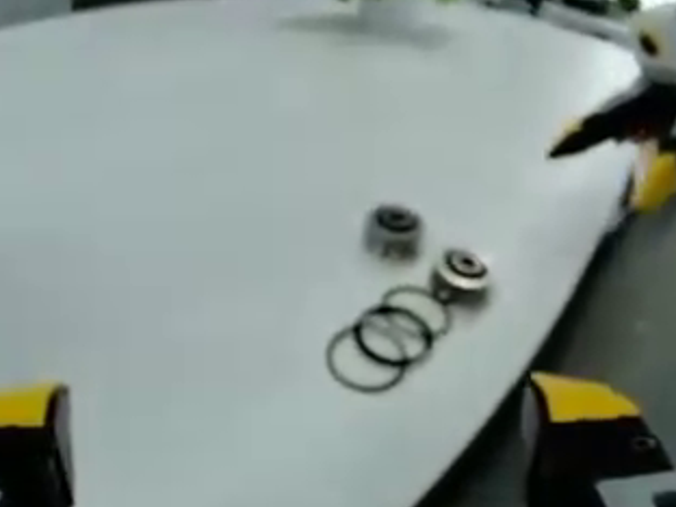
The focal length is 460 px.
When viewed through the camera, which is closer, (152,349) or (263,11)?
(152,349)

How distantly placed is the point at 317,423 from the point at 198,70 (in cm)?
54.7

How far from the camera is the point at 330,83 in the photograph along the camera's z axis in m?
0.609

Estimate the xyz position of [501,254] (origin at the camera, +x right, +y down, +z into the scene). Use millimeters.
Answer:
(126, 4, 341)

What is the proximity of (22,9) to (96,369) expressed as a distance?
47.63 inches

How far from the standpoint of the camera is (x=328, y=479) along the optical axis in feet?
0.631

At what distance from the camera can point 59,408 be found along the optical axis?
0.089m

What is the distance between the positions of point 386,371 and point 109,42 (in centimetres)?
77.0

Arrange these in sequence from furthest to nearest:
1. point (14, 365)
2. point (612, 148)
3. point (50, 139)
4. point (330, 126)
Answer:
point (612, 148) → point (330, 126) → point (50, 139) → point (14, 365)

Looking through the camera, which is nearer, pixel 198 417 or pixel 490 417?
pixel 198 417

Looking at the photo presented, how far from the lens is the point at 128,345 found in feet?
0.754

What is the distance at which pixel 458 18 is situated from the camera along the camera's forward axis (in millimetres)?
1312

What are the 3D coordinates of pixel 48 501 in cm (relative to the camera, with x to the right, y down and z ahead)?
(-5.2, 5.0, 6.5)

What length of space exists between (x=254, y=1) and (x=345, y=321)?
3.923ft

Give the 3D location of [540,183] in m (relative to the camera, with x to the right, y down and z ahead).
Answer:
(0.213, -0.066, 0.445)

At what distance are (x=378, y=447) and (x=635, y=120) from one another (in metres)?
0.333

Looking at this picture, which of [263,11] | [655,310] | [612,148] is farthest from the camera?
[263,11]

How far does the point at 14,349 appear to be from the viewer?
20.6 cm

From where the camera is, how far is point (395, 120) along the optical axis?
1.725ft

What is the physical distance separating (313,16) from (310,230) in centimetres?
89.7

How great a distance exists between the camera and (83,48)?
0.662 metres

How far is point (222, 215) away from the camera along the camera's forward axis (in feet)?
1.096

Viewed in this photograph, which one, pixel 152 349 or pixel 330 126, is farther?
pixel 330 126
